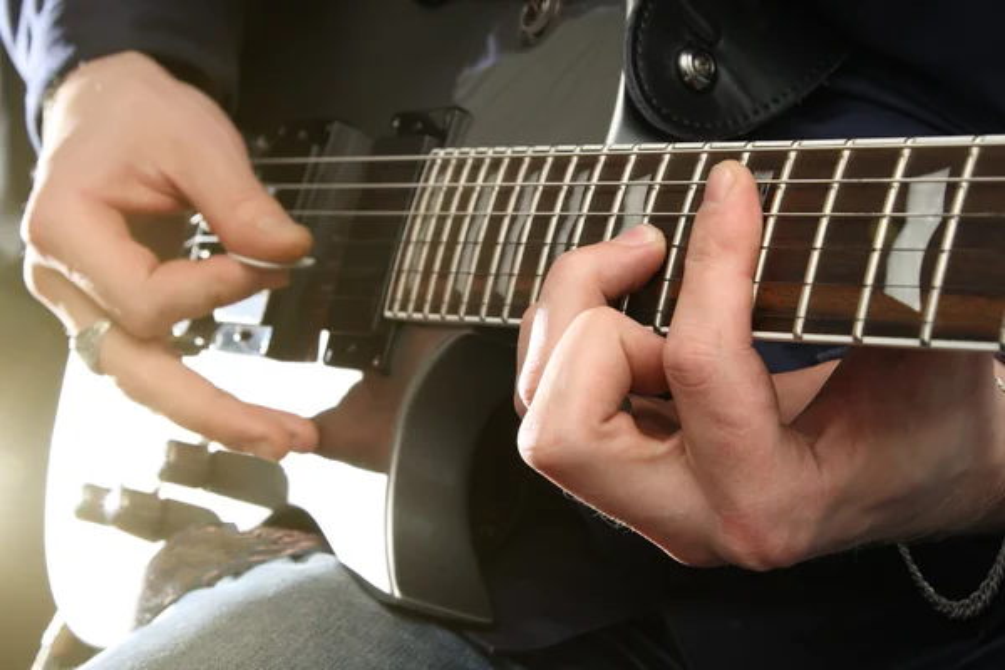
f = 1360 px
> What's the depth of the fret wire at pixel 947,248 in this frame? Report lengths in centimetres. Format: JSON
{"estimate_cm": 35.4}
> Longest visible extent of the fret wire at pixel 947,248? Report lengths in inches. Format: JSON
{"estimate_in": 2.1}
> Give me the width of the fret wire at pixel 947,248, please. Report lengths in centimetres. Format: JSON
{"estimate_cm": 0.3}
